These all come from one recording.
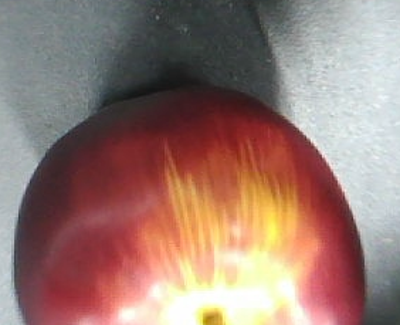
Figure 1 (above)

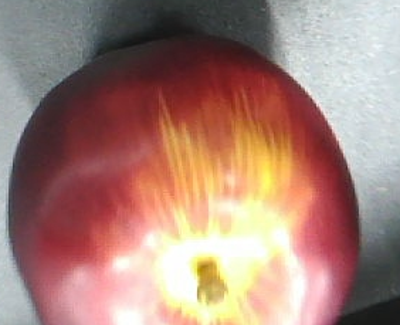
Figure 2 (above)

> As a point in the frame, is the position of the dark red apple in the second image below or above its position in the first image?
above
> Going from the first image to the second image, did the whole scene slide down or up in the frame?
up
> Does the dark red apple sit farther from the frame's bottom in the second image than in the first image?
yes
